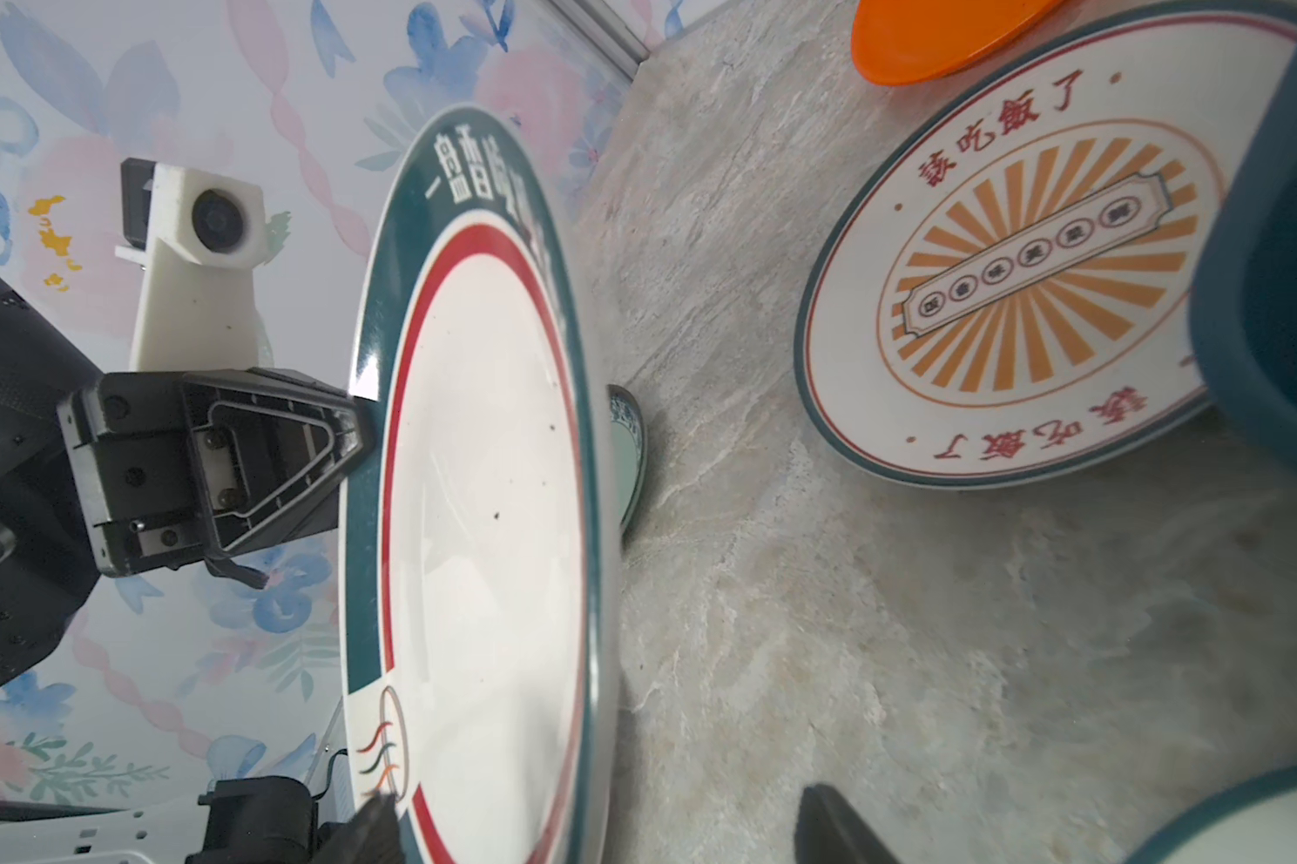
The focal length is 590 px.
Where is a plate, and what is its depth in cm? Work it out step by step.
Pixel: (995, 358)
Edge pixels: (968, 486), (1089, 26)
Apparent size = √((1089 - 968)² + (486 - 26)²) = 476 px
True size ≈ 18.7 cm
Depth = focal length × true size / apparent size = 590 × 18.7 / 476 = 23.2 cm
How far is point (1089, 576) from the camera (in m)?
0.190
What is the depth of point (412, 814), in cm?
16.5
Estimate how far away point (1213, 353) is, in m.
0.127
